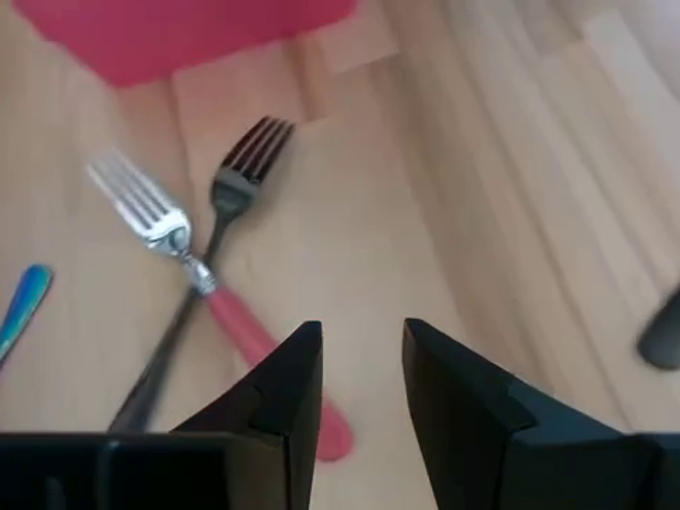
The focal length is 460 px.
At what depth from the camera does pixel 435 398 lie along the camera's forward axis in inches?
3.26

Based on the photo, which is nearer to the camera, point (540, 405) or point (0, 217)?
point (540, 405)

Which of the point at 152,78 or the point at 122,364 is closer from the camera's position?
the point at 122,364

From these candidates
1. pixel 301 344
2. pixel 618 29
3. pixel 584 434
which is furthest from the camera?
pixel 618 29

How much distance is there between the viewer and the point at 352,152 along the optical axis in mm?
249

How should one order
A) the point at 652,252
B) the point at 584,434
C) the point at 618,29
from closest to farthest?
the point at 584,434, the point at 652,252, the point at 618,29

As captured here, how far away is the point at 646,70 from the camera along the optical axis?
246mm

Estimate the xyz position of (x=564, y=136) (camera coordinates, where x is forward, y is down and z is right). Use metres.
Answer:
(0.239, -0.061, 0.115)

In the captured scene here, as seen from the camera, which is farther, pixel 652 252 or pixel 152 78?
pixel 152 78

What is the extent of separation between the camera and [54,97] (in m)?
0.284

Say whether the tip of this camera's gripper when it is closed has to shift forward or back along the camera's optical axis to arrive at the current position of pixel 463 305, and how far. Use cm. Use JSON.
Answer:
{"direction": "forward", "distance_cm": 10.8}

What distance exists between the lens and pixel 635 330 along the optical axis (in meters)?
0.207

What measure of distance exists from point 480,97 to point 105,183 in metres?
0.217

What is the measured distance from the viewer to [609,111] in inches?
9.48

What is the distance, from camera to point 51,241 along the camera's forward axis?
0.827 ft

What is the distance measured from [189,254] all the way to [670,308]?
230 mm

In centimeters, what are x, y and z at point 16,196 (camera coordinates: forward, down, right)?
(26.4, -3.5, -19.3)

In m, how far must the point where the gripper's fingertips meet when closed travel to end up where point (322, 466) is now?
0.120

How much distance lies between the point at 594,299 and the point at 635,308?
0.017 metres

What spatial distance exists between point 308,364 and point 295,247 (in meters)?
0.160

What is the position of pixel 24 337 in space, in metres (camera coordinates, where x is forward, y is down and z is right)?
(0.236, 0.044, -0.168)

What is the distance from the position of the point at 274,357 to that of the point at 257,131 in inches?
7.73

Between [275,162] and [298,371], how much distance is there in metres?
0.191

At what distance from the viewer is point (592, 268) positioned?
0.217m

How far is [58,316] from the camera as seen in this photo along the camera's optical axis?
0.778ft

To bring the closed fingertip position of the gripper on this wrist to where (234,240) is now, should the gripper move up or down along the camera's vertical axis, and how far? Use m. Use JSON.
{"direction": "up", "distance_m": 0.027}

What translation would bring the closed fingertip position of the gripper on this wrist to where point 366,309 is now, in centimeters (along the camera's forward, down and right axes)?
(11.3, 0.7, 0.6)
